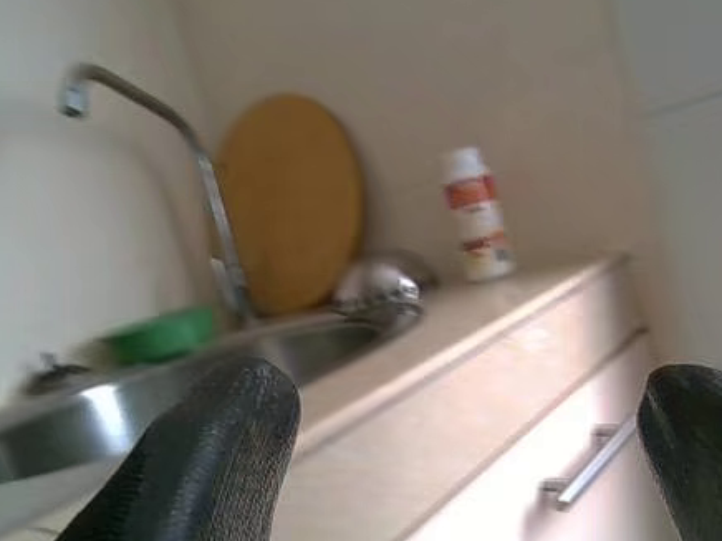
Give the 3D distance separating the point at column 217, row 189 and the tap near column 143, row 100. Roughly is fine. Don't use digits.
Fourteen centimetres

Tell me how far into the scene the tap near column 143, row 100 sits, measured from the camera. Roughly is fine. Don't use digits.
Eighty-four centimetres

Find the depth of the point at column 217, row 189. Roughly is fine. Don't use digits.
Ninety-two centimetres

Work out which of the point at column 631, row 103 and the point at column 404, row 293 is closer to the camera.
The point at column 631, row 103

Along the viewing direction, how far away is the point at column 583, row 399? Roughly is fine. Don't use digits.
Fifty-four centimetres

The point at column 404, row 293 from the point at column 323, row 399, distance? Roughly is fine. Don't use digits.
Thirty-five centimetres

Which one is more distant from the lens: the point at column 323, row 399 or the point at column 260, row 242?
The point at column 260, row 242

